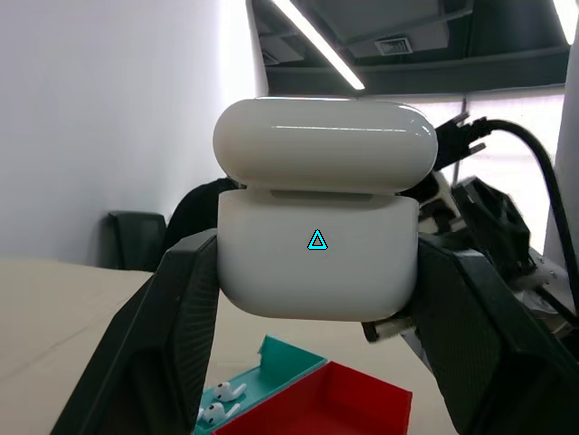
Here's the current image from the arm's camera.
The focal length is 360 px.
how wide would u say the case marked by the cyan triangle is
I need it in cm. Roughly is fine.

Close to 5 cm.

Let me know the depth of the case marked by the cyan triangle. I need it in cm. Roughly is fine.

Around 9 cm.

